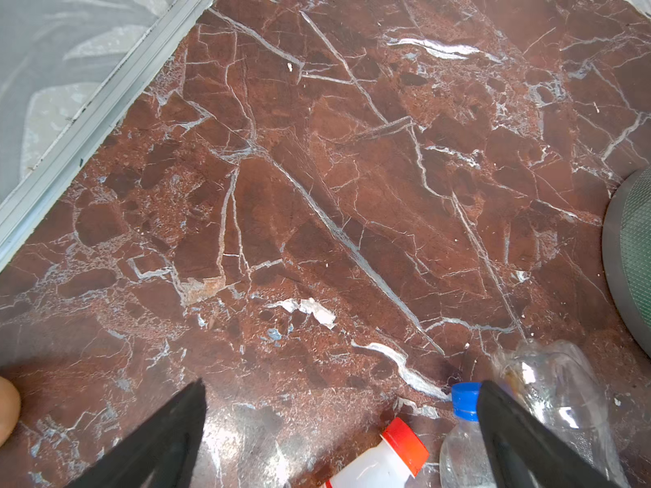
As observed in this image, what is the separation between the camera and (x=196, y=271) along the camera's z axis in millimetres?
223

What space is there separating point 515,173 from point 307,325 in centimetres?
23.6

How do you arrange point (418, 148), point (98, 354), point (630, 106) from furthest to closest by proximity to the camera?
1. point (630, 106)
2. point (418, 148)
3. point (98, 354)

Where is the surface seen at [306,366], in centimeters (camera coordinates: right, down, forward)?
(-1.4, 8.9, 21.3)

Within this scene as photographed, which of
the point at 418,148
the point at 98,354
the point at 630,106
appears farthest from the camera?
the point at 630,106

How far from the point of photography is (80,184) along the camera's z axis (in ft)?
0.760

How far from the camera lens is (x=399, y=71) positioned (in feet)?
0.885

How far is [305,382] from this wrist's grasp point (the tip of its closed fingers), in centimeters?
12.8

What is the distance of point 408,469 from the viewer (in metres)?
0.177

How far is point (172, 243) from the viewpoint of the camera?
0.226m

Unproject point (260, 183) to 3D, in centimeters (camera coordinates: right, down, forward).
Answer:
(-5.6, -4.9, 24.0)

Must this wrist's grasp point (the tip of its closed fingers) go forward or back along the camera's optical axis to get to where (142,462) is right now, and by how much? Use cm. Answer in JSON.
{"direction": "back", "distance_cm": 2.5}

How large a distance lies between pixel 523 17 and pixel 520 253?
10.04 inches

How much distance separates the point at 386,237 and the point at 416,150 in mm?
86

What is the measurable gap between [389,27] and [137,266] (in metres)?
0.316

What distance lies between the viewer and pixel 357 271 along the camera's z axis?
22.9 cm

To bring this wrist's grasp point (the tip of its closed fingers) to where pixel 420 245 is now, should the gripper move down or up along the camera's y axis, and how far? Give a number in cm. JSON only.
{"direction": "up", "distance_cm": 5.0}

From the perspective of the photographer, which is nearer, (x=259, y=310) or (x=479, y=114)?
(x=259, y=310)

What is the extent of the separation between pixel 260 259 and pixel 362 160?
0.400 ft

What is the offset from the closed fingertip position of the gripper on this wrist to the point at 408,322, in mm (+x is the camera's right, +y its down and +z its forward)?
(65, 10, 129)

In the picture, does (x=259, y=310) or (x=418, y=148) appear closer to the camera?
(x=259, y=310)

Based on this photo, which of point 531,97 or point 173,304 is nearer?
point 173,304

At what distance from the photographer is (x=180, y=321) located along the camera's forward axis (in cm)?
21.6

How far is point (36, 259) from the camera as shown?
0.219m

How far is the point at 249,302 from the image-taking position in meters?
0.221

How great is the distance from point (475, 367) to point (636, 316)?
14.8 cm

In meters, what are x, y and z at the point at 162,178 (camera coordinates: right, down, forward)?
(-0.135, -0.051, 0.236)
